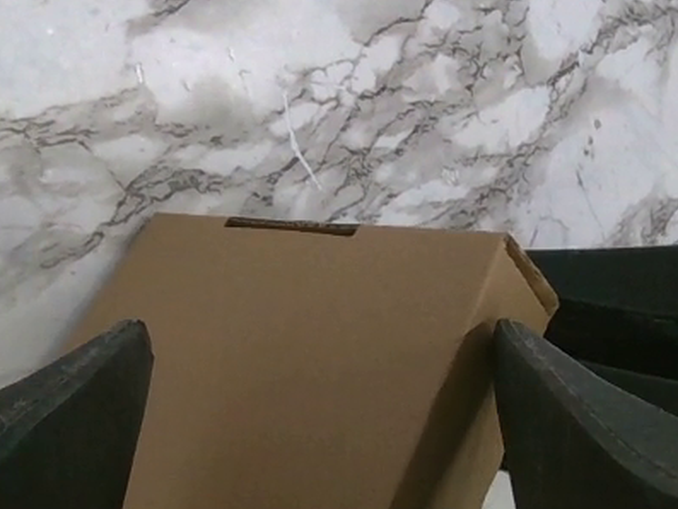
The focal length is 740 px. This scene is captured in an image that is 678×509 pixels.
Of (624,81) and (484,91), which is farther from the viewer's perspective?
(624,81)

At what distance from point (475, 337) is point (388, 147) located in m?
0.170

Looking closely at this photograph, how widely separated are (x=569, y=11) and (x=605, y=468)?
346 millimetres

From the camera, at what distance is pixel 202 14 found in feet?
0.832

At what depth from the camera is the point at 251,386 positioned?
0.166m

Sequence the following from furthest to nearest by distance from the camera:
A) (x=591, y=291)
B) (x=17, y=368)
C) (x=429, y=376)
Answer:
(x=17, y=368) → (x=591, y=291) → (x=429, y=376)

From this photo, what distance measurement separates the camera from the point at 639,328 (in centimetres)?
17.2

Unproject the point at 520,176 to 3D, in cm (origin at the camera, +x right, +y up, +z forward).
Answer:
(8.9, 3.8, 35.9)

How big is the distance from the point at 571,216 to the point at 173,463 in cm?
28.0

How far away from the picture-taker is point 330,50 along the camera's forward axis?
0.288 m

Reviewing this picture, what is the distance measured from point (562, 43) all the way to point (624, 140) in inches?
2.90

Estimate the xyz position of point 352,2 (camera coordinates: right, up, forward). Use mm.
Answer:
(6, 101, 294)

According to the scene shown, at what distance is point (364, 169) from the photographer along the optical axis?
0.299m

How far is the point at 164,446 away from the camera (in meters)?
0.169

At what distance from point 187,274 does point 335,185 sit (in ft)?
0.328

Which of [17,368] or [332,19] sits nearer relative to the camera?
[17,368]

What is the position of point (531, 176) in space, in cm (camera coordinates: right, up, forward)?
(9.6, 3.9, 36.5)

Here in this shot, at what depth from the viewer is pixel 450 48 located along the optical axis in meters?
0.329

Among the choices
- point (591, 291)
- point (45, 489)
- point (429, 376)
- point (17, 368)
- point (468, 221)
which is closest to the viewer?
point (45, 489)

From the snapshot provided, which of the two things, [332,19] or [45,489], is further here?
[332,19]

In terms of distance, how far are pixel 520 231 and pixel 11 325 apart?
0.769ft

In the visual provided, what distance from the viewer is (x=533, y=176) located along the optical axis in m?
0.366

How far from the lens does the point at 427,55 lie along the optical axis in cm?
32.1
